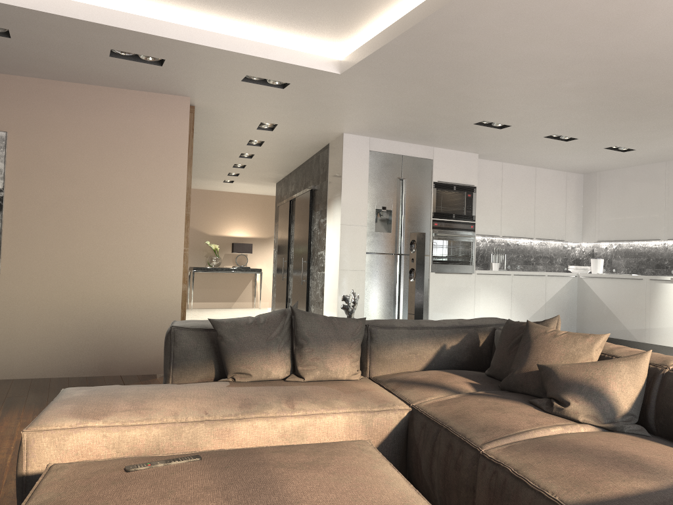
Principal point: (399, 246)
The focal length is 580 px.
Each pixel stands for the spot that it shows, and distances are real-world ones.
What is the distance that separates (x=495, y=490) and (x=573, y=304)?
6.73 metres

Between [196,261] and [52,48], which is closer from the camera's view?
[52,48]

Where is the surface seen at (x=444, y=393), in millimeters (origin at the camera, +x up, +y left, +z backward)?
(-709, -214, -2794)

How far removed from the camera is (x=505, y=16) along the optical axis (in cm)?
337

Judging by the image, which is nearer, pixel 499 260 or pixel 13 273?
pixel 13 273

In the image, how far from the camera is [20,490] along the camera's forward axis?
215cm

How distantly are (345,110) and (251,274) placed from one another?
7880 mm

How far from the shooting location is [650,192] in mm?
7743

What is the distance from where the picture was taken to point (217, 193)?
12.3 m

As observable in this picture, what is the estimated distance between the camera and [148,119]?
514cm

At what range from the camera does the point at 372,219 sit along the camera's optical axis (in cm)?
669

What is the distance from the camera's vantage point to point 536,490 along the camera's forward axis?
67.4 inches

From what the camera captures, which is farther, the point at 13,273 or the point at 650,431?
the point at 13,273

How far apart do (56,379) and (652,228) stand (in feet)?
22.9

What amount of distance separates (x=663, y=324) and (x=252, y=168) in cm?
635

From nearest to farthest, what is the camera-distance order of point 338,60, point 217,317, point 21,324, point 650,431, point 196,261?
point 650,431 → point 338,60 → point 21,324 → point 217,317 → point 196,261

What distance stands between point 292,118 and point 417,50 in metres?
2.34

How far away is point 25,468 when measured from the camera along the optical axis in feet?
7.01

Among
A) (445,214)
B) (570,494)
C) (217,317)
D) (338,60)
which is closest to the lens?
(570,494)

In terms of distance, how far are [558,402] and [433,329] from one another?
4.04ft

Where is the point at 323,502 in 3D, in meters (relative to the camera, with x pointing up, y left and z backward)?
(-0.64, 0.19, -1.44)

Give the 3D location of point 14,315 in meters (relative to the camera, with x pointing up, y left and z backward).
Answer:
(-0.56, 3.16, -4.75)

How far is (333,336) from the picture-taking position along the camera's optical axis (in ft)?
10.1
